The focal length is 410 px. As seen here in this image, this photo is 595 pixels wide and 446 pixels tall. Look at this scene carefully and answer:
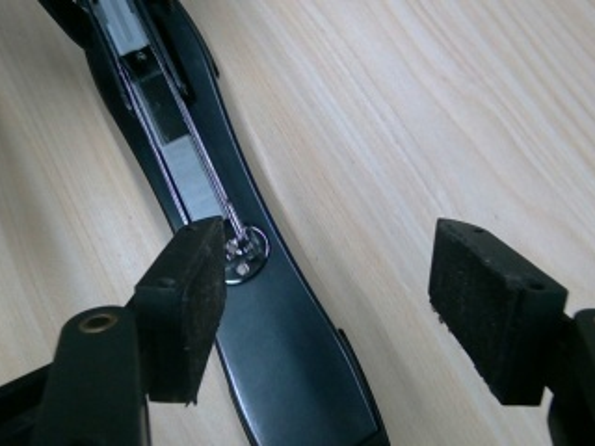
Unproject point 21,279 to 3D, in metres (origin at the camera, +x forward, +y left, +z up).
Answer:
(0.178, 0.123, -0.025)

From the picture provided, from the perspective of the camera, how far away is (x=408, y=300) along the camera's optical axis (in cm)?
17.3

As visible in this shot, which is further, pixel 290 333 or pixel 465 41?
pixel 465 41

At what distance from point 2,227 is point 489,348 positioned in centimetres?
20.2

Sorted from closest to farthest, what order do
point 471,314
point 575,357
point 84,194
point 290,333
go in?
point 575,357, point 471,314, point 290,333, point 84,194

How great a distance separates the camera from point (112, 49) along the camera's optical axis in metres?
0.15

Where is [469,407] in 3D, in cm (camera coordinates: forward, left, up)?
(16.5, -7.0, -7.6)

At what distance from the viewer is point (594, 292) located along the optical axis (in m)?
0.17

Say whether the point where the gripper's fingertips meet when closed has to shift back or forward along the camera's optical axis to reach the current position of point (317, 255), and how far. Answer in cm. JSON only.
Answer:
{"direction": "forward", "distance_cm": 6.5}

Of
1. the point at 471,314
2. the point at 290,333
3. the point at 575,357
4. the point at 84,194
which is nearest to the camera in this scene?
the point at 575,357

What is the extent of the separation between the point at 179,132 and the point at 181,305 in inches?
3.65

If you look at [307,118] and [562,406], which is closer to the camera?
[562,406]

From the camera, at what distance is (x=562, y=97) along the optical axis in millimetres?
189

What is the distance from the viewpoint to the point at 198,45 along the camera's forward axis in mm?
179

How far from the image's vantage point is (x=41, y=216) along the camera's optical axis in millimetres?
183

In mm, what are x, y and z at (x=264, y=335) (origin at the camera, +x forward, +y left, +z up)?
(156, 13, -43)

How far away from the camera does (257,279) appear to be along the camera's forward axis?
15.9cm

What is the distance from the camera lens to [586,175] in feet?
0.60

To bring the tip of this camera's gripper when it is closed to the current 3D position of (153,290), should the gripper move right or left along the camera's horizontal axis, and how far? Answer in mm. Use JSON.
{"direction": "left", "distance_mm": 32}

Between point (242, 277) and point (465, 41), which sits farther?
point (465, 41)

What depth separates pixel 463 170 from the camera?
0.602ft

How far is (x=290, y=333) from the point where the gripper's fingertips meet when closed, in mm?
57

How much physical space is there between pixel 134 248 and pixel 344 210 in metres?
0.10

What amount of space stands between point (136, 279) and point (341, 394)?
99 millimetres

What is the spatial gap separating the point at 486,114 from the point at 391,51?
54mm

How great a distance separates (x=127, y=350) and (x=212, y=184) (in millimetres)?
87

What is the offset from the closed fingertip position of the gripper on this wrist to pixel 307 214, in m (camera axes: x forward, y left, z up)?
(0.068, 0.003, 0.010)
